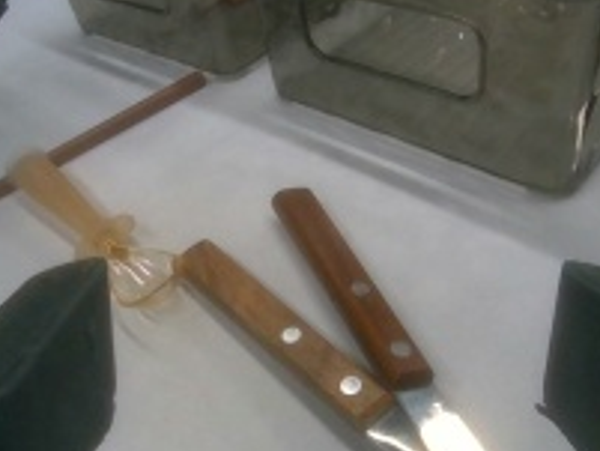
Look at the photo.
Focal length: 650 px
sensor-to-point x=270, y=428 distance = 18.8cm
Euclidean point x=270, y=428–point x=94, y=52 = 28.7cm
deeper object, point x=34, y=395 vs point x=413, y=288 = point x=413, y=288
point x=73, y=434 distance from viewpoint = 7.9cm
